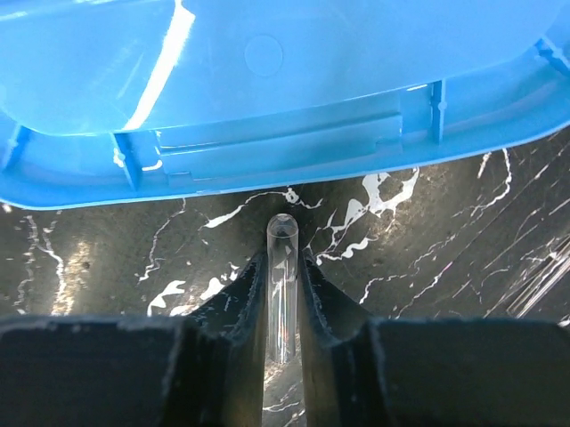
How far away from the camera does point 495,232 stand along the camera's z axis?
0.152 meters

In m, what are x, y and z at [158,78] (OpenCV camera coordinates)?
(-0.043, -0.046, 0.115)

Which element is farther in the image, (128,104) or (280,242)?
(280,242)

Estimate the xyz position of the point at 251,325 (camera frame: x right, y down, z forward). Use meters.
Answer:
(-0.008, 0.023, 0.075)

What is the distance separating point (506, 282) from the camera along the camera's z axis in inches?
6.47

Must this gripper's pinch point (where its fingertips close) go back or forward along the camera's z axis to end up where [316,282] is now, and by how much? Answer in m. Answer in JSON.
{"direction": "back", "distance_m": 0.043}

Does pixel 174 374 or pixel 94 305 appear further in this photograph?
pixel 94 305

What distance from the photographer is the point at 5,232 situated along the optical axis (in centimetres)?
15.0

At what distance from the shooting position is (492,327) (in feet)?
0.113

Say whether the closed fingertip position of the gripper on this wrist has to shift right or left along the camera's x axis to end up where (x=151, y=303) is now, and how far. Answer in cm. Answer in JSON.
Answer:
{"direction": "left", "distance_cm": 6.5}

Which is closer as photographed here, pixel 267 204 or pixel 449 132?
pixel 449 132

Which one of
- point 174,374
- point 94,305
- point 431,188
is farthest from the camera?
point 94,305

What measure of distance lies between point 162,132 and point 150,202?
3.4cm

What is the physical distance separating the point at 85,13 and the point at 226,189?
0.069 meters

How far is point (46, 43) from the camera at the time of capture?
0.110 metres

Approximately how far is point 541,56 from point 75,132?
0.530 ft

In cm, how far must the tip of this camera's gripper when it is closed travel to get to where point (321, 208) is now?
2.8

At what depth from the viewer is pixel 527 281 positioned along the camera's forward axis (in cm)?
16.4

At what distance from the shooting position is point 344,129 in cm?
12.4

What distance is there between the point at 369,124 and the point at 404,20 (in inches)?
1.32

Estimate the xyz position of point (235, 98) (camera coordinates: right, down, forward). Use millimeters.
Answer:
(-18, -40, 117)

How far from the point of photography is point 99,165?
0.129 meters

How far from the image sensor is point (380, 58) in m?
0.112

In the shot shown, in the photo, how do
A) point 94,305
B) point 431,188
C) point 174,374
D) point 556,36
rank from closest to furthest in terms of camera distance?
point 174,374 → point 556,36 → point 431,188 → point 94,305

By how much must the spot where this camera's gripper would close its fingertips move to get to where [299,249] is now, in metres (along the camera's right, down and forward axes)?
(0.007, -0.005, 0.005)

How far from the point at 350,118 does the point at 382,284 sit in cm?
8.2
